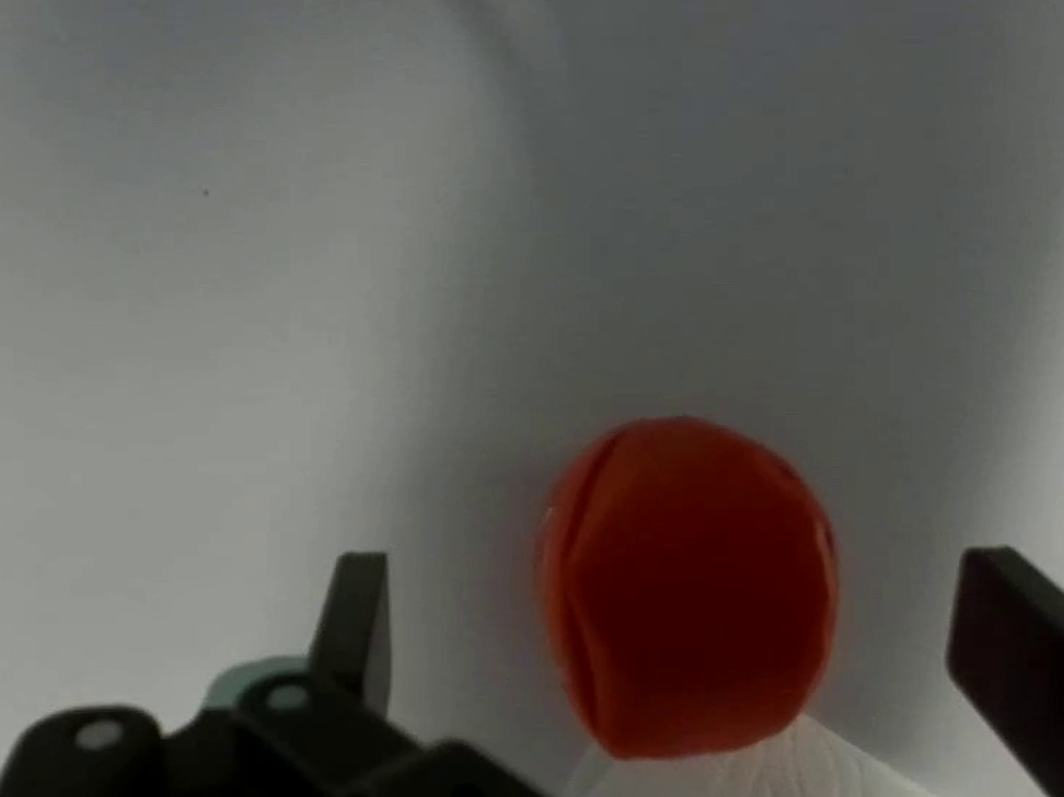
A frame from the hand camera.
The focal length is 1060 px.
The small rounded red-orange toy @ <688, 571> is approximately 48 millimetres in width.
